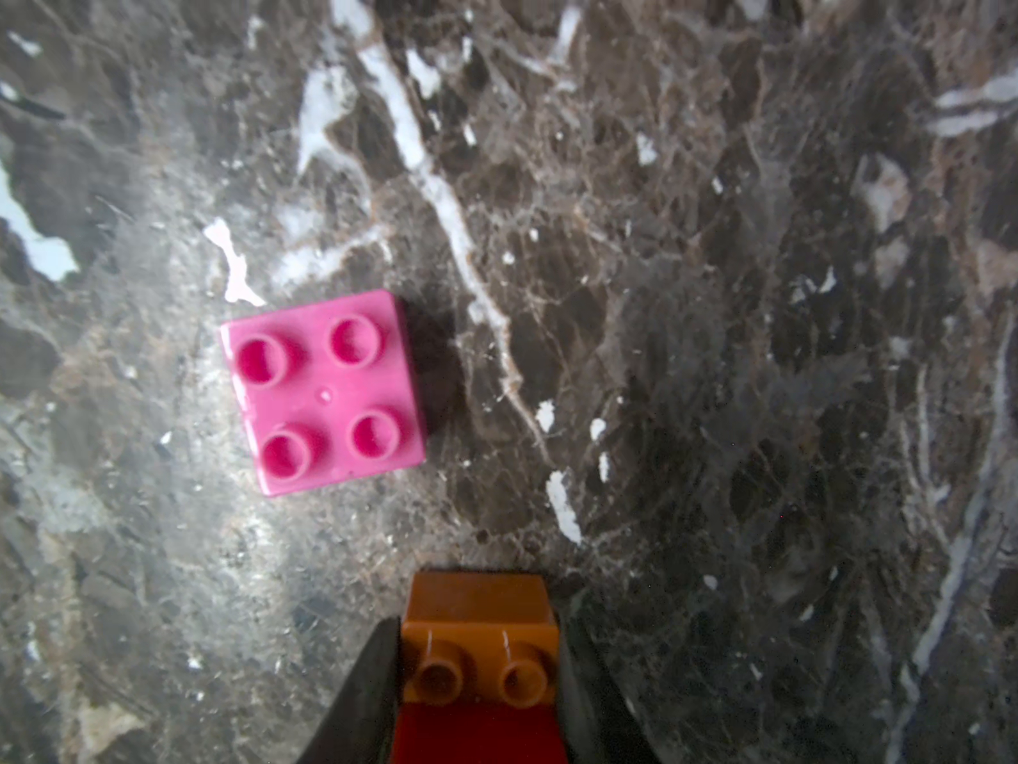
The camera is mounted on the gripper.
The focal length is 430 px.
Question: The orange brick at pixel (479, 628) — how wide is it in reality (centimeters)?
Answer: Somewhere near 3.1 cm.

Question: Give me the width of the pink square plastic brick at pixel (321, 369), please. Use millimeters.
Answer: 31 mm

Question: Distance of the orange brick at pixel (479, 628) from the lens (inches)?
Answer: About 3.3 in.

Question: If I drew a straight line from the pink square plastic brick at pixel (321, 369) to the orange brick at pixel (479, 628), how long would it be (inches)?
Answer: I get 2.2 in.

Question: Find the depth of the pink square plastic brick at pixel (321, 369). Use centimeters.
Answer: I'd estimate 8.0 cm.

